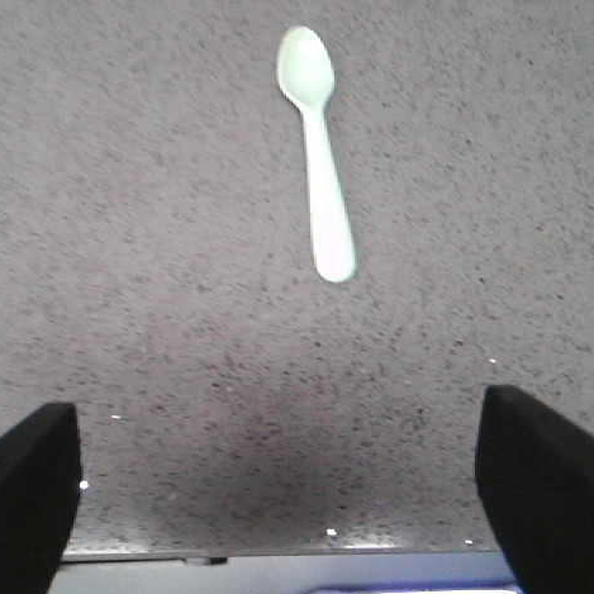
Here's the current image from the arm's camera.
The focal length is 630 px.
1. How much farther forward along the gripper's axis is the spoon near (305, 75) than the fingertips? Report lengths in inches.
11.0 in
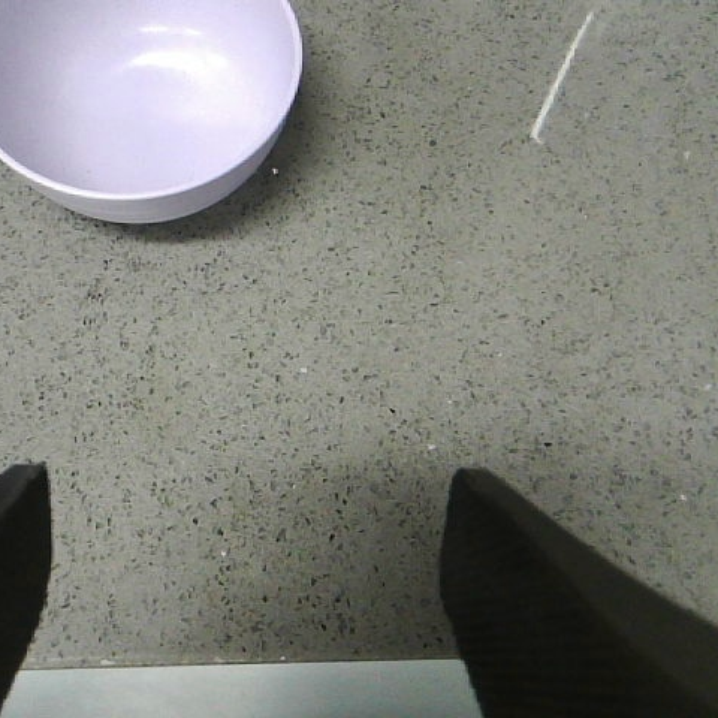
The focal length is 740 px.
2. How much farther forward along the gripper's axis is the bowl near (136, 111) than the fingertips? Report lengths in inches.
10.0 in
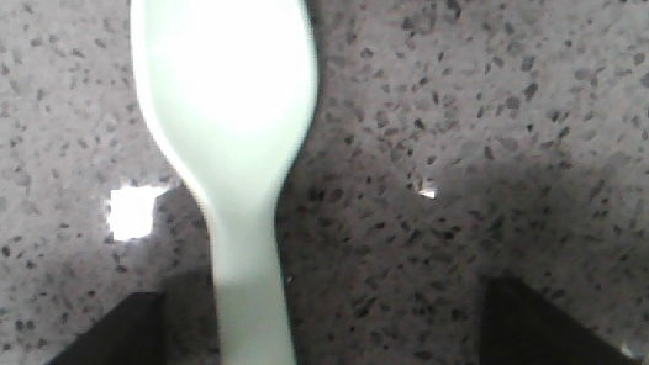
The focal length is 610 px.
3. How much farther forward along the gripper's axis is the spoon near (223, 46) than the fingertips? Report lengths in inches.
0.3 in
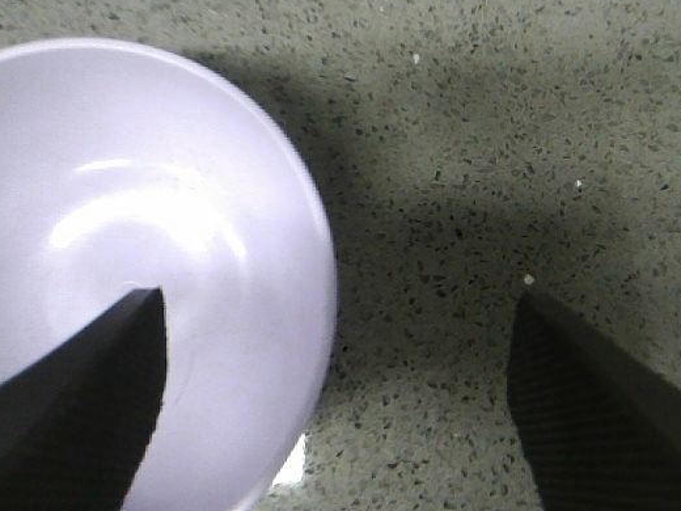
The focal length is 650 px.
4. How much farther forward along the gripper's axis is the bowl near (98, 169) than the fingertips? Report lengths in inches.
3.8 in
